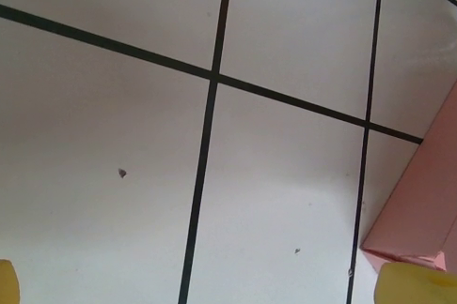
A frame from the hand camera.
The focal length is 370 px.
the paper box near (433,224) offset from fingertips along pointing direction:
7.3 centimetres
the paper box lateral position vs fingertips:
right by 11.4 centimetres
